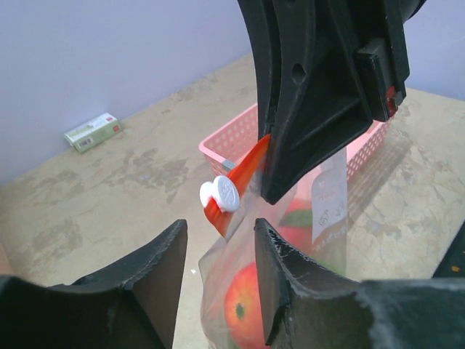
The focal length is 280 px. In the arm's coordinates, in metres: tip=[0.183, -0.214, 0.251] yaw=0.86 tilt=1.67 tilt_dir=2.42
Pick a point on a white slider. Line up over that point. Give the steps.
White slider: pixel (223, 190)
Going straight down, the gripper lands at: (220, 224)
Error right in the image ≈ 0.006 m
Error up in the image ≈ 0.000 m
Image right, in the arm's axes = (cos(yaw), sin(yaw)) = (cos(0.86), sin(0.86)) = (0.652, 0.758)
Image up, in the arm's axes = (-sin(yaw), cos(yaw)) = (-0.758, 0.652)
Move = error right × image right + error up × image up = 0.006 × (0.652, 0.758) + 0.000 × (-0.758, 0.652) = (0.004, 0.005) m
Goal = tip + move = (0.183, -0.214) + (0.004, 0.005) = (0.187, -0.209) m
Distance to move = √(0.004² + 0.005²) = 0.006 m
Lined up to begin with (within 0.02 m)? 0.006 < 0.02, so yes
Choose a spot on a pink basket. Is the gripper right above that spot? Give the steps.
Pink basket: pixel (225, 148)
Going straight down, the gripper lands at: (220, 224)
Error right in the image ≈ -0.032 m
Error up in the image ≈ 0.310 m
Image right, in the arm's axes = (cos(yaw), sin(yaw)) = (cos(0.86), sin(0.86)) = (0.652, 0.758)
Image up, in the arm's axes = (-sin(yaw), cos(yaw)) = (-0.758, 0.652)
Move = error right × image right + error up × image up = -0.032 × (0.652, 0.758) + 0.310 × (-0.758, 0.652) = (-0.256, 0.178) m
Goal = tip + move = (0.183, -0.214) + (-0.256, 0.178) = (-0.073, -0.036) m
Distance to move = √((-0.256)² + 0.178²) = 0.312 m
Lined up (within 0.02 m)? 0.312 ≥ 0.02, so no
